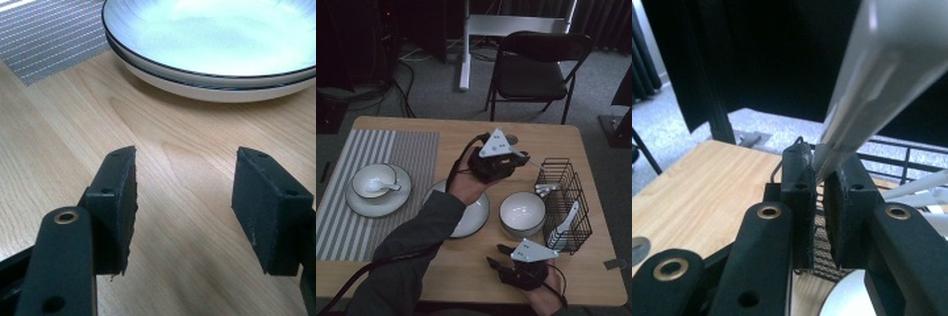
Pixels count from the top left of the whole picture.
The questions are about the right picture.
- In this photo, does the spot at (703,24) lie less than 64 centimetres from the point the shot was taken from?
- no
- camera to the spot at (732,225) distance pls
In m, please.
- about 0.39 metres
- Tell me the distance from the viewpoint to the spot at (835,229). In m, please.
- about 0.08 metres
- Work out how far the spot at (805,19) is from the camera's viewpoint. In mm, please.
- about 1163 millimetres
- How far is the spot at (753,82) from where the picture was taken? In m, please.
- about 1.48 metres
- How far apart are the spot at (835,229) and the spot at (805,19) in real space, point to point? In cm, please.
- about 123 centimetres
